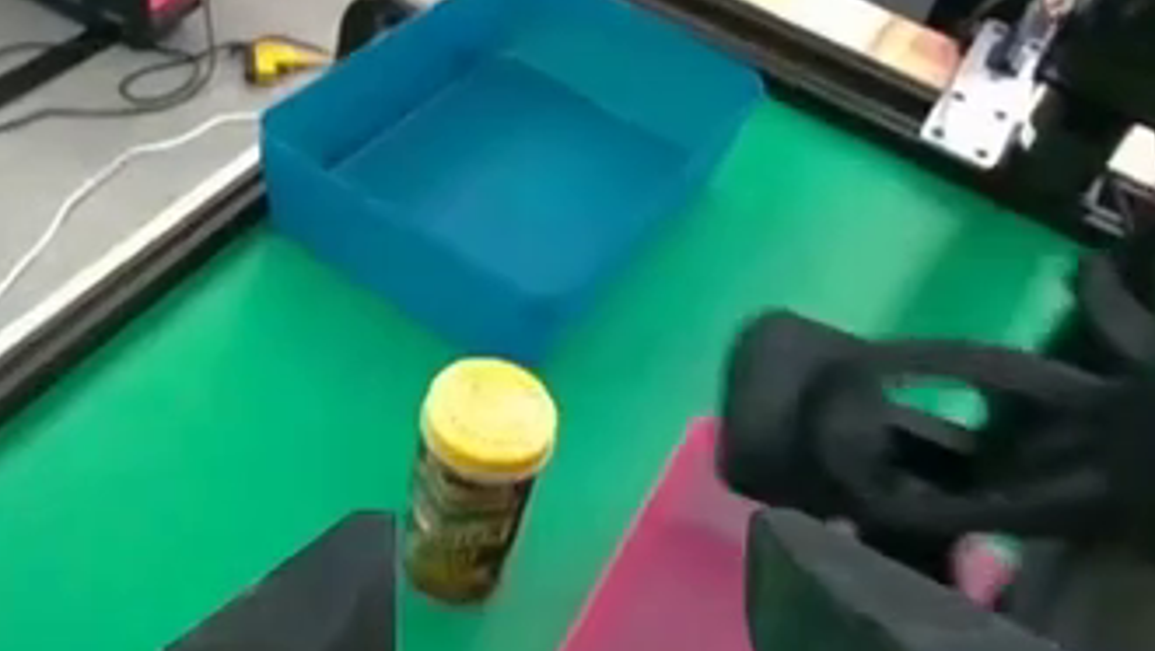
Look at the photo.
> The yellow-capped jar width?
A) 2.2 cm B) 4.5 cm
B
